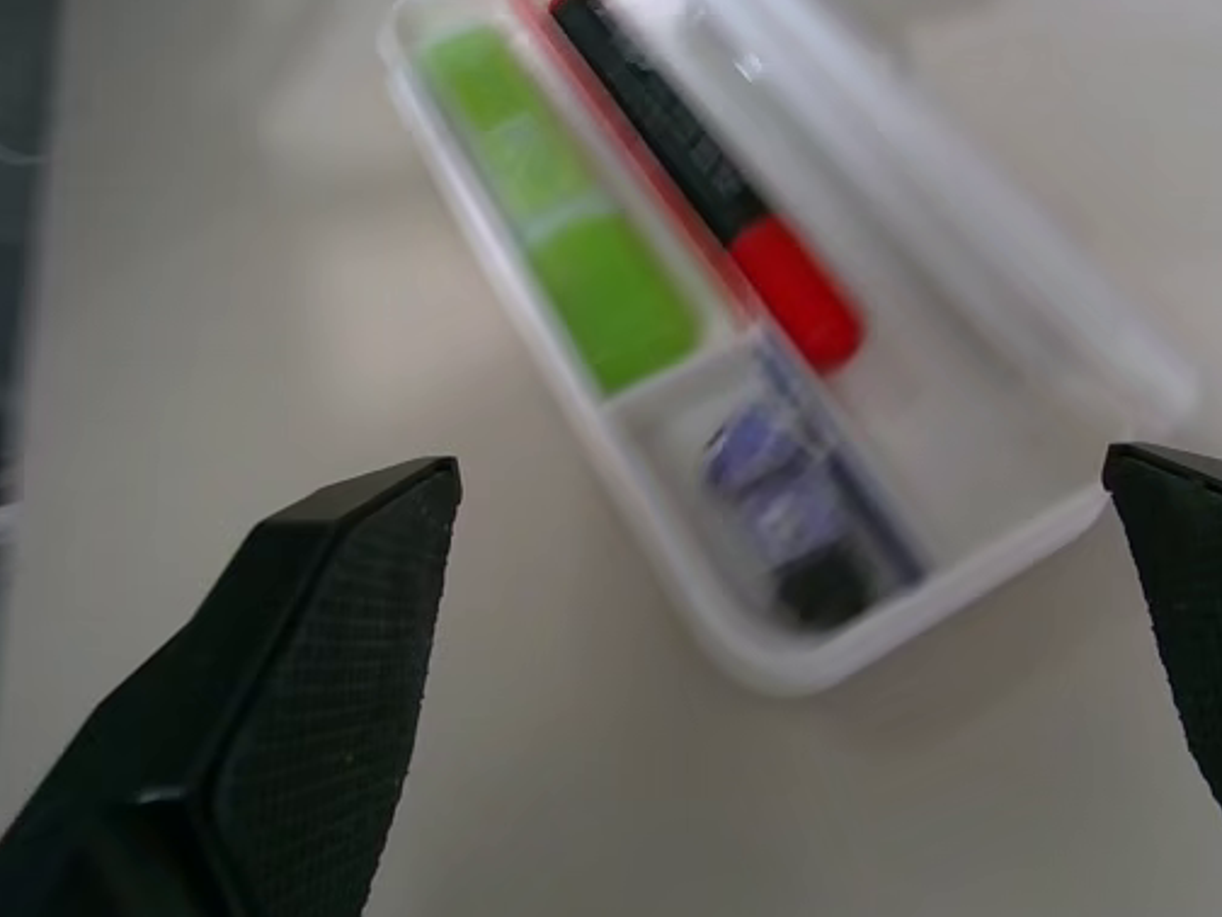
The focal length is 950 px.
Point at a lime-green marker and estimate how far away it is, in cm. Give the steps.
Location: (629, 319)
Edges: (511, 228), (596, 176)
Apparent size = sqrt((596 - 511)**2 + (228 - 176)**2) = 100 px
Actual size ~ 2.2 cm
Depth = focal length * actual size / apparent size = 950 * 2.2 / 100 = 20.9 cm
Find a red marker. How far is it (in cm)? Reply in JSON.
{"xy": [789, 280], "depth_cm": 19.2}
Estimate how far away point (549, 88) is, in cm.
22.6
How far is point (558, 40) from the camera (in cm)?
22.7
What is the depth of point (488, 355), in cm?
19.9
